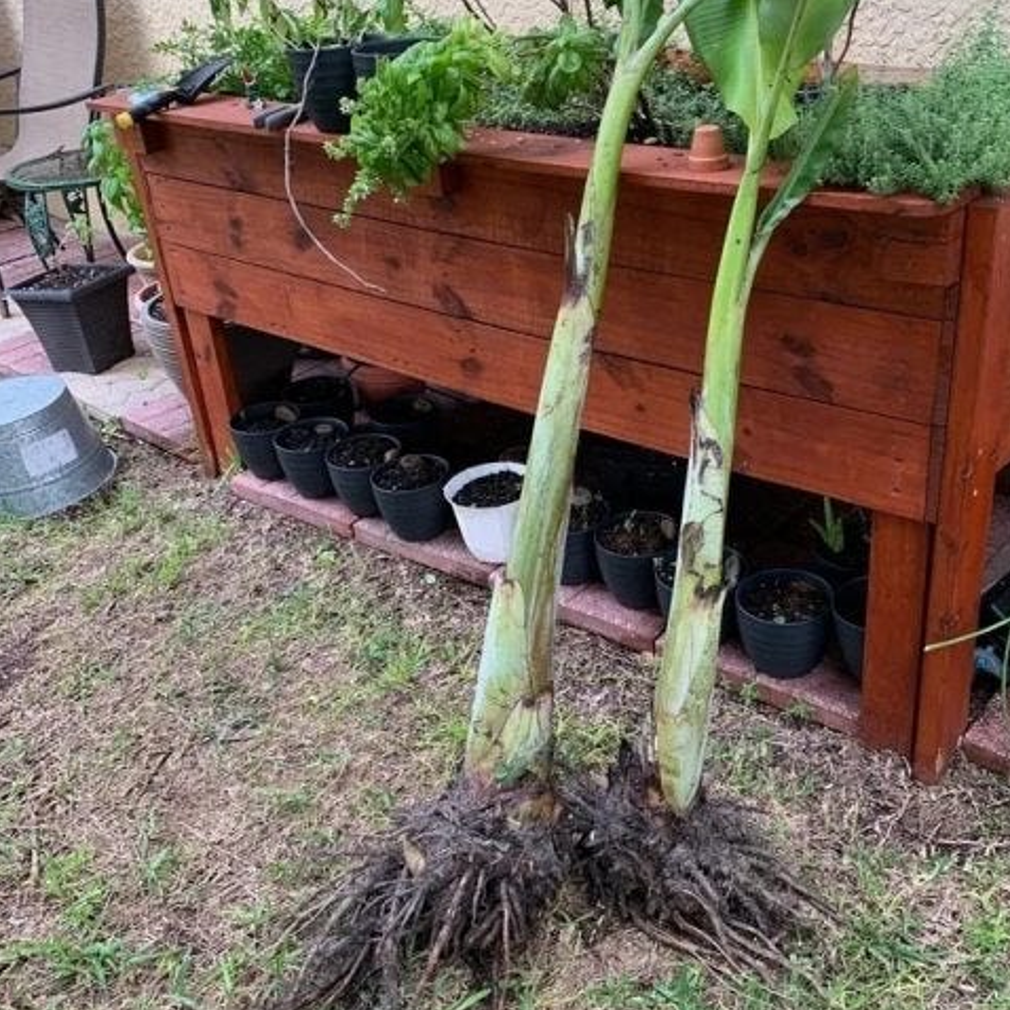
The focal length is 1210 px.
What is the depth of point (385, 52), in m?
2.94
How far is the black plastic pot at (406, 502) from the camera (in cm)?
336.1
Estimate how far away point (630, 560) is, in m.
2.96
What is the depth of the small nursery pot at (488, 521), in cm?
320.7
